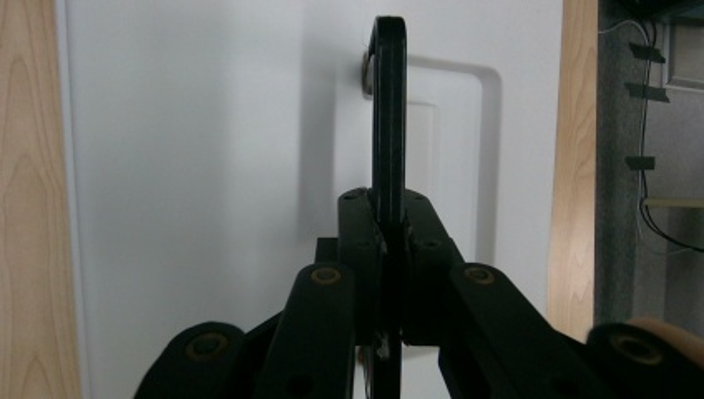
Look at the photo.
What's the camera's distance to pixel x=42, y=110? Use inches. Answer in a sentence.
I'd say 8.8 inches.
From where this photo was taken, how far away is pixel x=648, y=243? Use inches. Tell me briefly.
Depth: 50.2 inches.
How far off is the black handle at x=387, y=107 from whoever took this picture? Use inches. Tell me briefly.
3.4 inches or so.
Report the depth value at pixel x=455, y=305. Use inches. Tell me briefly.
2.7 inches from the camera.
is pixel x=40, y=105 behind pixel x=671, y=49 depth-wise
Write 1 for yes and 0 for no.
0
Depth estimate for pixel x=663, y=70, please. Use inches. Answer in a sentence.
It's roughly 49.6 inches from the lens.
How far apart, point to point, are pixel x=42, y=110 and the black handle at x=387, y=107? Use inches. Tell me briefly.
Roughly 9.7 inches.
